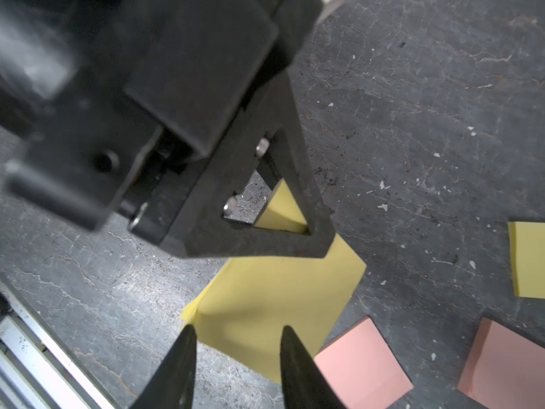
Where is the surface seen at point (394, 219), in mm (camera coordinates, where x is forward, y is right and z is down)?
(292, 140, 16)

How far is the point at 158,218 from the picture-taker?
2.25 inches

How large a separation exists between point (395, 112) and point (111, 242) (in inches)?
14.90

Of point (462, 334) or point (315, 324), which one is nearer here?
point (315, 324)

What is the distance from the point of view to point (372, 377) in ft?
0.861

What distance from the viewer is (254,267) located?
10.2 cm

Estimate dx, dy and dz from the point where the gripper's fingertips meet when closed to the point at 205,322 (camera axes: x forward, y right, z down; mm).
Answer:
(2, -16, -3)

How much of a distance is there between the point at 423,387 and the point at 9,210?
515 millimetres

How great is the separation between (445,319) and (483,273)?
0.217ft

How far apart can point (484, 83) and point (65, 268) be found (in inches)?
21.90

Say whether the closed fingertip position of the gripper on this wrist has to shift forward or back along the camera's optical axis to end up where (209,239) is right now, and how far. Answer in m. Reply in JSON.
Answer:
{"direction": "back", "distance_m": 0.026}

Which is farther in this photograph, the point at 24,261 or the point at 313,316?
the point at 24,261

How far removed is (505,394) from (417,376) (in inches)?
3.08

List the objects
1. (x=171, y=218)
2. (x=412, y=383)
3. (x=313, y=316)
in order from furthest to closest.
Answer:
1. (x=412, y=383)
2. (x=313, y=316)
3. (x=171, y=218)

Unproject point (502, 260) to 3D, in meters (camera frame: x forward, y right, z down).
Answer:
(0.299, 0.256, 0.059)

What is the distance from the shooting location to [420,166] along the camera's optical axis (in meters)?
0.304

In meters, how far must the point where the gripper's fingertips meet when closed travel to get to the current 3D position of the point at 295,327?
0.033

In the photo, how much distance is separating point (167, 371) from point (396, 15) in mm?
432

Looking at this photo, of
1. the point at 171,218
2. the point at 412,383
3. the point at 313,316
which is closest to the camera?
the point at 171,218

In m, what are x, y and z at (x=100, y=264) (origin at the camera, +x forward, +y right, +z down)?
(0.245, -0.204, 0.067)

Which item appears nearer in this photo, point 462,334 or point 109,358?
point 109,358

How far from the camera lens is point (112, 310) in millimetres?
240

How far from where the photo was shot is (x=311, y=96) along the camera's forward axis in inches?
11.87

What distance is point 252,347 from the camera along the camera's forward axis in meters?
0.105

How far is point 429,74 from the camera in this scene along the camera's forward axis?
0.323 metres

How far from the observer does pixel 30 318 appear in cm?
22.8

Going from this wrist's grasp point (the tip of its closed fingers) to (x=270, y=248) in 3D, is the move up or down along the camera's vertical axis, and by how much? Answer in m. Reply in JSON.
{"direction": "up", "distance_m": 0.035}
